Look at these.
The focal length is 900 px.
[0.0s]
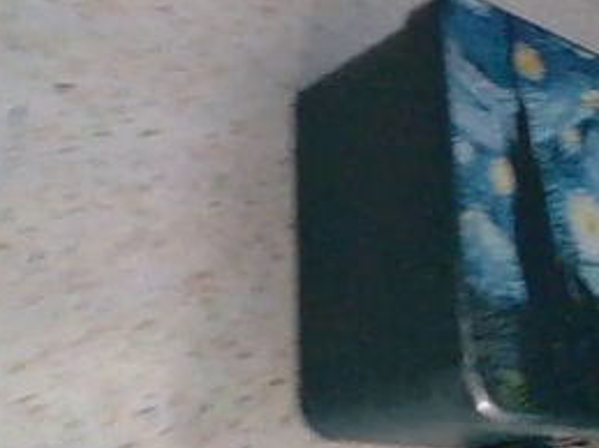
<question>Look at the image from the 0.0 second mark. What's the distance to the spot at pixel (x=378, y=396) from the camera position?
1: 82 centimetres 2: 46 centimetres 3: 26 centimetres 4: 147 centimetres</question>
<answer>3</answer>
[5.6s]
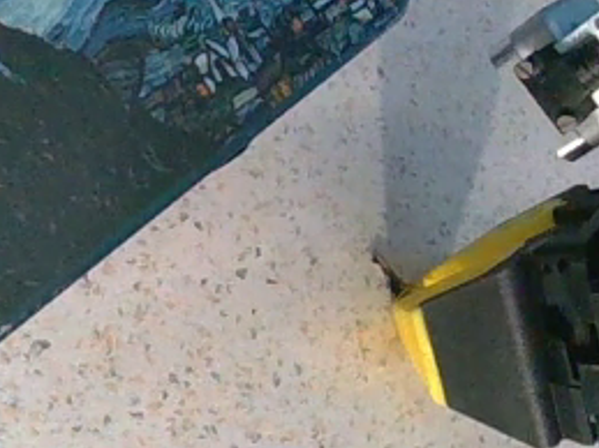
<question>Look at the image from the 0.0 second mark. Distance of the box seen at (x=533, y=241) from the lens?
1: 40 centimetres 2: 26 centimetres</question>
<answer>2</answer>
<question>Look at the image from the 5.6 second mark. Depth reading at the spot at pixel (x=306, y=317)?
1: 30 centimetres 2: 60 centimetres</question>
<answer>1</answer>
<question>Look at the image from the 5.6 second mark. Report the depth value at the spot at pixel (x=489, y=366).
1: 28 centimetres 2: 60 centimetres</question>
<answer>1</answer>
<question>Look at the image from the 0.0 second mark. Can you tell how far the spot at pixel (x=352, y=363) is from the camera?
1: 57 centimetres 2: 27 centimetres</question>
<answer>2</answer>
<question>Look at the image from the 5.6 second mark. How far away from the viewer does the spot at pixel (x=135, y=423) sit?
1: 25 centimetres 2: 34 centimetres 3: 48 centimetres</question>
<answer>1</answer>
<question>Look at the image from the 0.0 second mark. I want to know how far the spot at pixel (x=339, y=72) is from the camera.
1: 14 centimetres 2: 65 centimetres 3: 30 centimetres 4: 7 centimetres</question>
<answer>3</answer>
